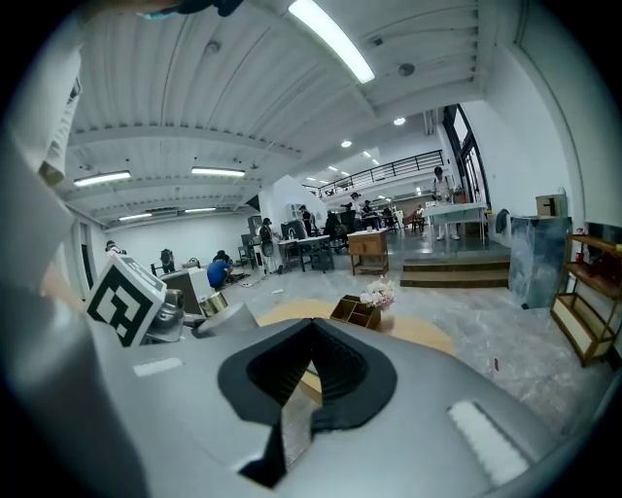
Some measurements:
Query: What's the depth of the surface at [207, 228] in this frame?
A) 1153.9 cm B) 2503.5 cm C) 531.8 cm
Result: C) 531.8 cm
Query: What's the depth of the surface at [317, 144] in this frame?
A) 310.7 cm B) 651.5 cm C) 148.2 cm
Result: A) 310.7 cm
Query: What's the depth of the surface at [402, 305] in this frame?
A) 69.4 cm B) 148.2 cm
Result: B) 148.2 cm
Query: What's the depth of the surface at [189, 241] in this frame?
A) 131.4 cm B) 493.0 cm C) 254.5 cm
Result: B) 493.0 cm
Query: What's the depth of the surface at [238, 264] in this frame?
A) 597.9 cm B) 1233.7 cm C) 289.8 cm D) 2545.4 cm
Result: A) 597.9 cm
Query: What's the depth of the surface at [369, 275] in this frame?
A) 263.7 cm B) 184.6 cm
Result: A) 263.7 cm
